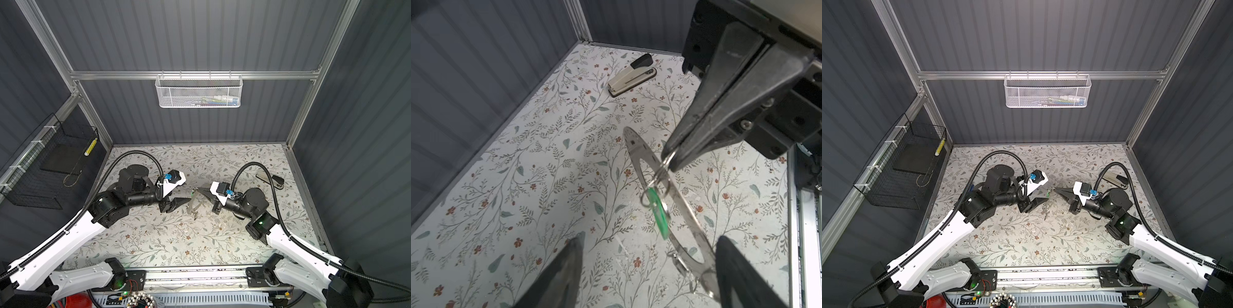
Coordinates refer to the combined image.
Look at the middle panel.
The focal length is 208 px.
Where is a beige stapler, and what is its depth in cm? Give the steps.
Location: (631, 79)
Edges: (607, 88), (653, 63)
Size in pixels = √((653 - 607)² + (88 - 63)²) = 52 px
True size ≈ 14.9 cm
Distance = focal length × true size / size in pixels = 208 × 14.9 / 52 = 59.6 cm
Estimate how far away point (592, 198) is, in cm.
43.6
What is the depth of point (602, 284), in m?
0.347
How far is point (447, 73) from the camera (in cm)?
47.2
